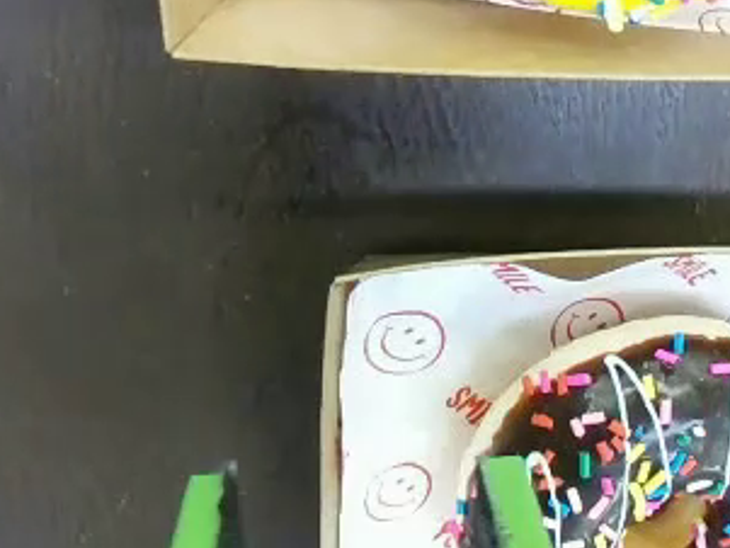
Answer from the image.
> how far is the surface at (665, 214) from the surface at (139, 301) in real life
I need it in cm.
The estimated distance from the surface at (665, 214) to the surface at (139, 301) is 12.6 centimeters.
> Estimate the camera's range to the surface at (728, 144). I need it in cm.
The depth of the surface at (728, 144) is 19.4 centimeters.
> Tell me the distance from the viewpoint to the surface at (139, 301). I need it in cm.
Looking through the camera, the surface at (139, 301) is about 20.4 centimeters away.
> Report the depth difference of the surface at (301, 398) with respect to the surface at (559, 18). I need it in cm.
Behind the surface at (559, 18), at a greater camera distance, sits the surface at (301, 398), by 5.1 centimeters.
> how far away is the surface at (588, 132) from the camera in this shot
I need it in cm.
The camera sees the surface at (588, 132) at a depth of 19.1 centimeters.
> Camera distance of the surface at (326, 173) (cm)?
Seen from the camera, the surface at (326, 173) lies at a depth of 19.3 centimeters.
> does the surface at (665, 214) sit further than 39 centimeters away from the lens
(Y/N)
N
